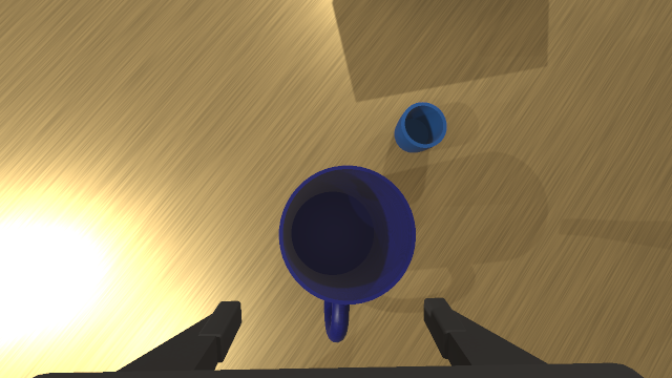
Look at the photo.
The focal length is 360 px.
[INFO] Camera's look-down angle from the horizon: 81 degrees
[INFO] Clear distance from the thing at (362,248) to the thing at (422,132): 5.3 centimeters
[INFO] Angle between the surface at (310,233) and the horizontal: 0 degrees
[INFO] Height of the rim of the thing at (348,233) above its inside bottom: 8.7 centimeters
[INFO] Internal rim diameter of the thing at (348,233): 6.9 centimeters
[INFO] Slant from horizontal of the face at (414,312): 0 degrees
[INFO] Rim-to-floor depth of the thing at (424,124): 2.6 centimeters
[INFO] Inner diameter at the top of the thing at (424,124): 3.0 centimeters
